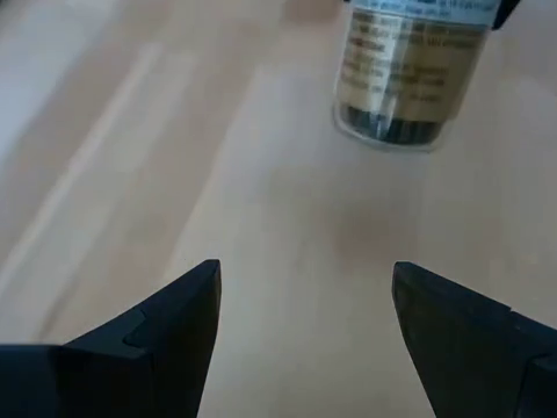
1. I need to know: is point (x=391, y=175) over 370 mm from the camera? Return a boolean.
False
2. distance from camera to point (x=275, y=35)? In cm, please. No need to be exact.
32 cm or so.
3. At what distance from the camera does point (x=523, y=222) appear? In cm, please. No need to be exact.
Looks like 25 cm.
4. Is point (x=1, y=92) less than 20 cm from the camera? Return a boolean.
False
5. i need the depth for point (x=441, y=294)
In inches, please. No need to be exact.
Point (x=441, y=294) sits about 3 in away.
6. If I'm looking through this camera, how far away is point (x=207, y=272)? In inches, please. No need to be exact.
Approximately 4 in.
